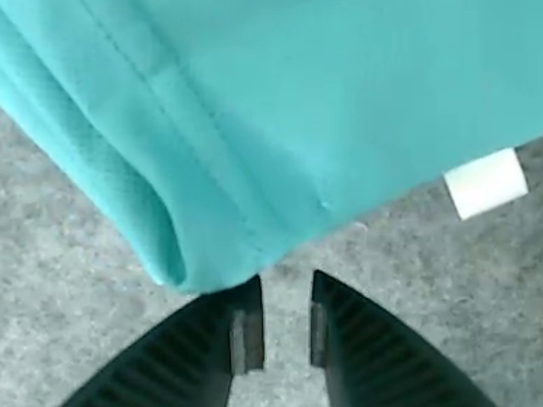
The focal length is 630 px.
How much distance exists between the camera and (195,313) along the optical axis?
11.3cm

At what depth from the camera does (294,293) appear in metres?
0.140

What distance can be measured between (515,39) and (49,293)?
10.3 centimetres

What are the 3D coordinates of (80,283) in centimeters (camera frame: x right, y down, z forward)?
(-3.9, 1.6, 13.4)

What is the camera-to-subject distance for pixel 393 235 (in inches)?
5.29

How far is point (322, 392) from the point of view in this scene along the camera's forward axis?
15.4cm

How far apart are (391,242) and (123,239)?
0.055 m

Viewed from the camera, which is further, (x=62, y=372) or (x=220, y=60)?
(x=62, y=372)

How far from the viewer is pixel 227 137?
0.109 m

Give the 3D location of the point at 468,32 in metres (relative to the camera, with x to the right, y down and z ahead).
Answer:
(0.033, -0.029, 0.106)

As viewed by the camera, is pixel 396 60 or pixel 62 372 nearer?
pixel 396 60

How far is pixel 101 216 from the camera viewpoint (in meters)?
0.125

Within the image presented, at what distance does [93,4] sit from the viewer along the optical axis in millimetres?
105

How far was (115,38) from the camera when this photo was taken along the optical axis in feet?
0.346

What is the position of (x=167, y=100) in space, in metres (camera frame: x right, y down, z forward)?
(-0.017, -0.017, 0.104)

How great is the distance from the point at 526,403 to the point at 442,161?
8.3cm

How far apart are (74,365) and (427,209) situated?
8.5cm

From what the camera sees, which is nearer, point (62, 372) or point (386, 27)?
point (386, 27)

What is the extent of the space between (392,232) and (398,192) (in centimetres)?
1.3

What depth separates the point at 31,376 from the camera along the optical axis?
14.6 cm

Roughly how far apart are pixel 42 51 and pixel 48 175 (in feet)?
0.087
